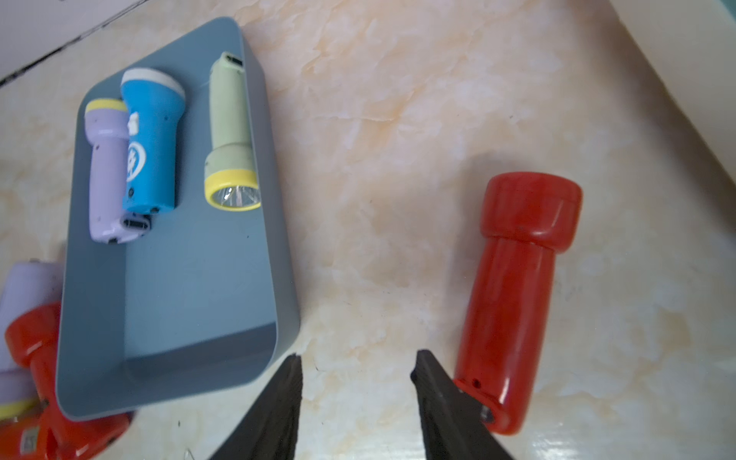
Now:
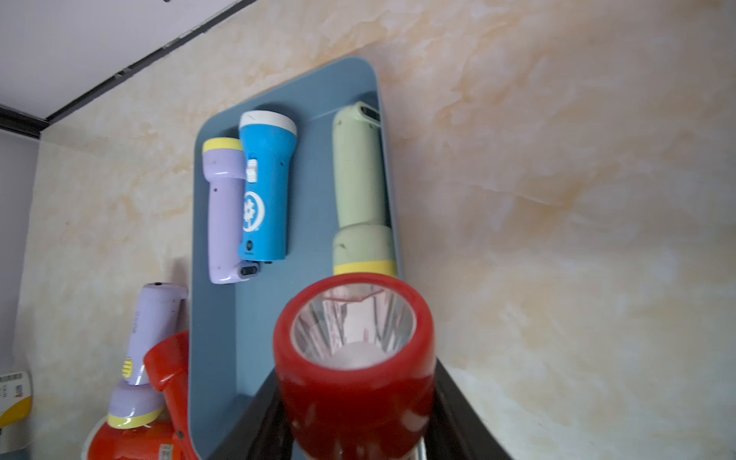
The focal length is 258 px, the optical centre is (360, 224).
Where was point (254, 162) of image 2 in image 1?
[136, 115]
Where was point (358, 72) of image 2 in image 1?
[226, 30]
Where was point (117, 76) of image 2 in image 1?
[9, 79]
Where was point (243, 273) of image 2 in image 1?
[127, 223]
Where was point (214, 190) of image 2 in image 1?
[96, 148]
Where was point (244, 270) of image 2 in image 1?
[129, 221]
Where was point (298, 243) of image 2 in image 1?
[187, 193]
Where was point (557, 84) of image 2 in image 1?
[384, 36]
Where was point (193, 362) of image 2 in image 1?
[66, 320]
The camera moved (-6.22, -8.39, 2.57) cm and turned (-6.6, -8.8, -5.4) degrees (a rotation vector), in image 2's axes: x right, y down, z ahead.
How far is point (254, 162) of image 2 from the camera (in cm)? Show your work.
In image 1: (136, 115)
Lens distortion: small, but non-square pixels can throw off triangulation
Depth by eye: about 20.8 cm
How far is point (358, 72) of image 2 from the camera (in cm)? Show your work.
In image 1: (226, 30)
Lens distortion: small, but non-square pixels can throw off triangulation
Depth by eye: about 18.9 cm
